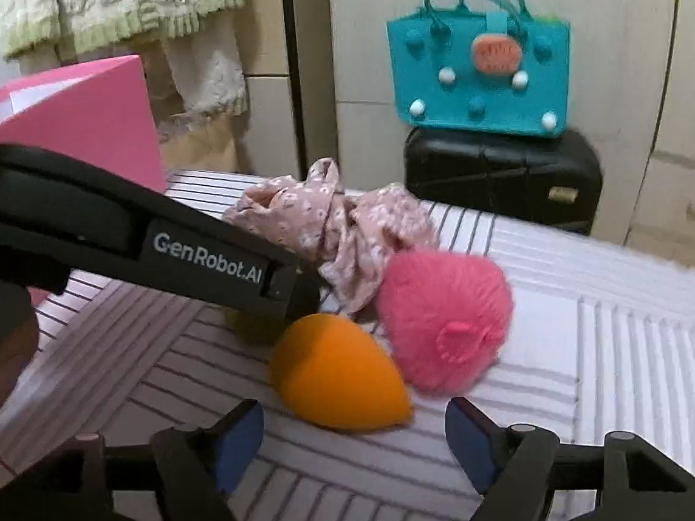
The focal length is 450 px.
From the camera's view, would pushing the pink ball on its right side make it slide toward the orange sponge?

Yes.

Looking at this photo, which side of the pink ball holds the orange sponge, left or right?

Left.

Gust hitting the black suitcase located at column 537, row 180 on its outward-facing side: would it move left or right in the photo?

Left.

